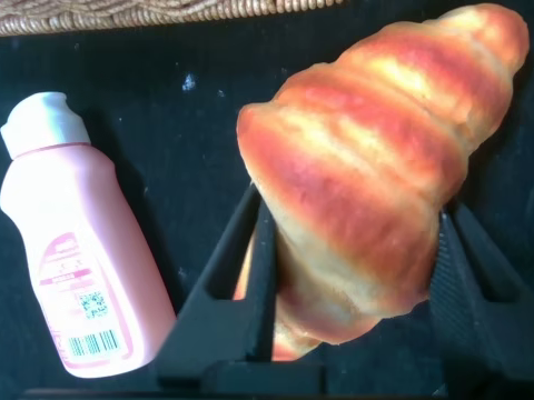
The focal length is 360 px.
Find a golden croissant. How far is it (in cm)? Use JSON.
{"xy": [379, 167], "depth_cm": 9.8}
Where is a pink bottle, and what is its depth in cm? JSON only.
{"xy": [73, 267], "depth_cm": 13.7}
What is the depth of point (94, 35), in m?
0.147
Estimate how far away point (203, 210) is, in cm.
15.1
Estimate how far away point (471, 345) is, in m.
0.081
